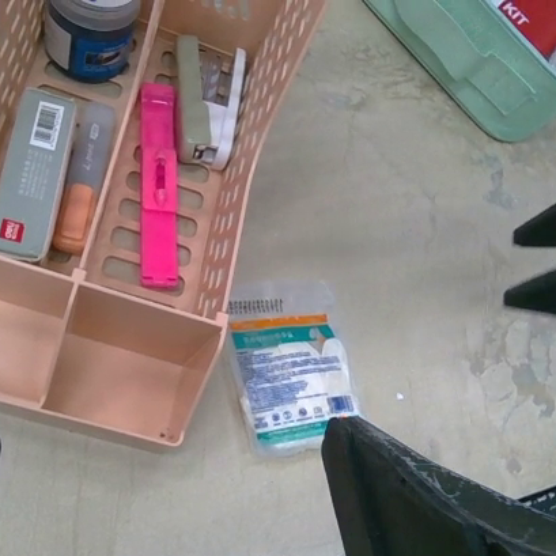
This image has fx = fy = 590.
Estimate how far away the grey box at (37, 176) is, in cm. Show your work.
True size ≈ 3.5 cm
Opposite edges: (3, 168), (62, 182)
Apparent size = √((62 - 3)² + (182 - 168)²) = 61 px
Distance = focal length × true size / apparent size = 590 × 3.5 / 61 = 33.9 cm
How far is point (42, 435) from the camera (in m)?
0.359
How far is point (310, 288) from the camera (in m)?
0.439
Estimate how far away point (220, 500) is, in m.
0.378
